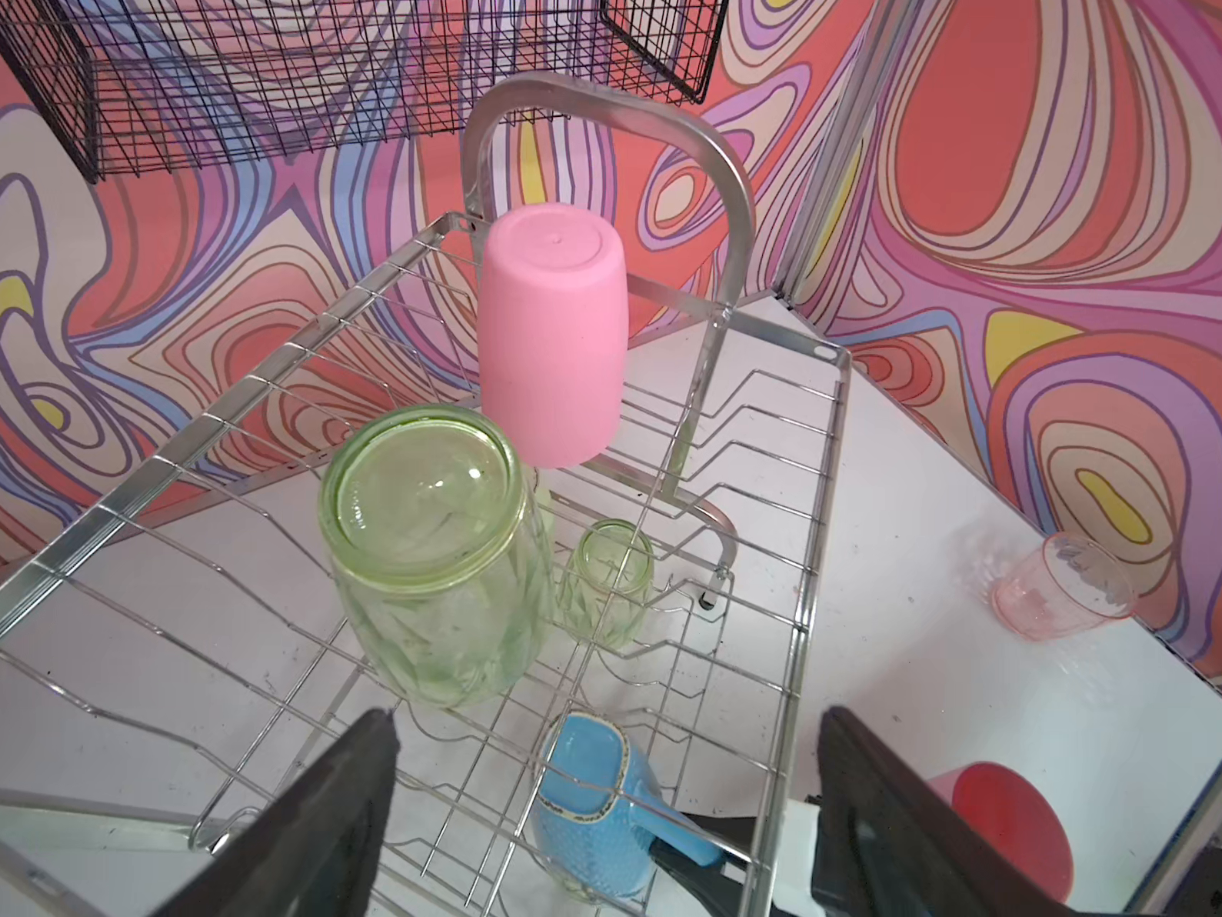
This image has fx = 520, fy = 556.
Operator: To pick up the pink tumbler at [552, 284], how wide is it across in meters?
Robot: 0.068
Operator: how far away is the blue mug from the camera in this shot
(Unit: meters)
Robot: 0.270
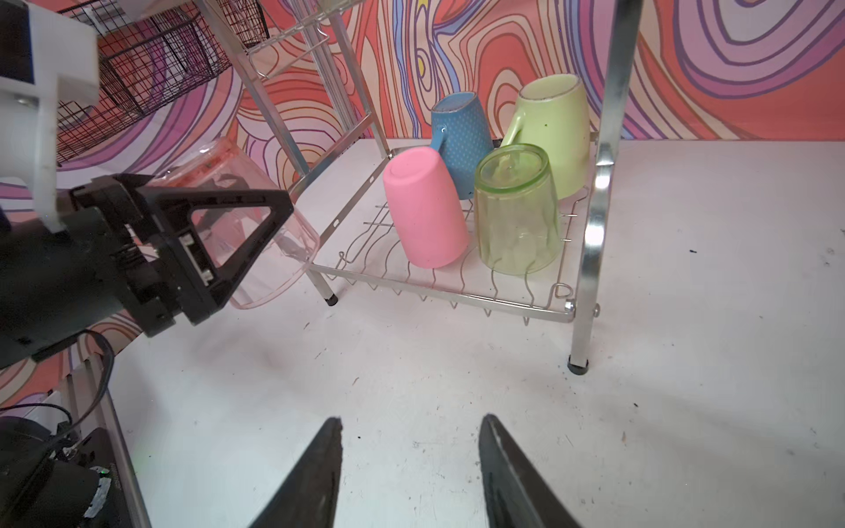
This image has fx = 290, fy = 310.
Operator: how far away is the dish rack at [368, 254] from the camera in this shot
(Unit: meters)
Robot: 0.472
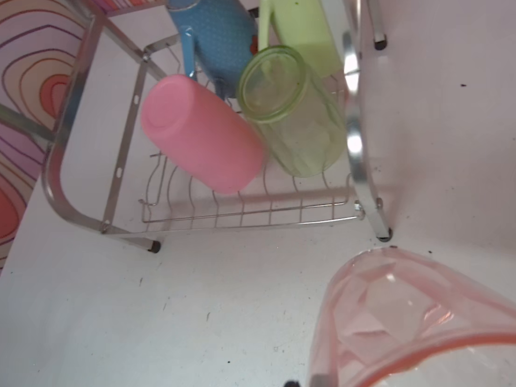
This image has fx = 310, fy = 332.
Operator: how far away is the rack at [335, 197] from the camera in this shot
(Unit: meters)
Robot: 0.357
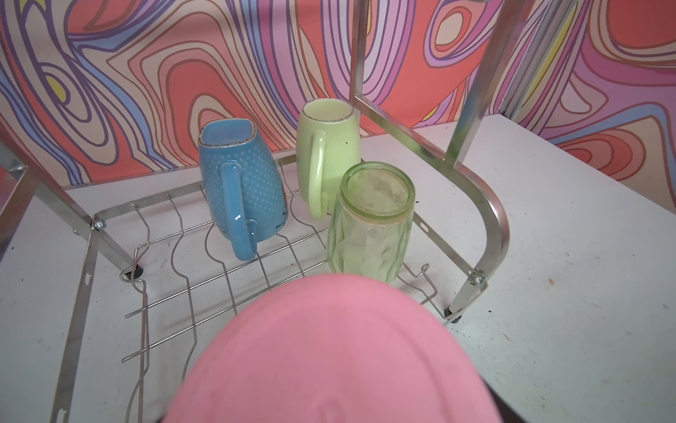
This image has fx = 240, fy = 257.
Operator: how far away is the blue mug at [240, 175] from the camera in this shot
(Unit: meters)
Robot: 0.209
